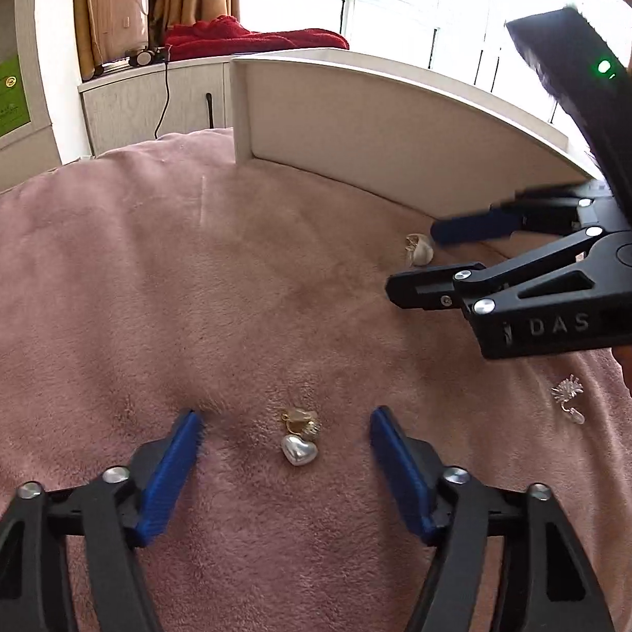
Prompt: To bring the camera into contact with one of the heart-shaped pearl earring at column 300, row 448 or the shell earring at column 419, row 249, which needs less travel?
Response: The heart-shaped pearl earring.

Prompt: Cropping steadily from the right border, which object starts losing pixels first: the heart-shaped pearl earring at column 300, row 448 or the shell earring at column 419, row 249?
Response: The shell earring.

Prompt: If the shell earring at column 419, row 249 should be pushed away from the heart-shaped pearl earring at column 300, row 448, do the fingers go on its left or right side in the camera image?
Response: Left.

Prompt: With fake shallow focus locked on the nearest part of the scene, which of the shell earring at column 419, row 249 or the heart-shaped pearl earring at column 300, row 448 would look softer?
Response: The shell earring.

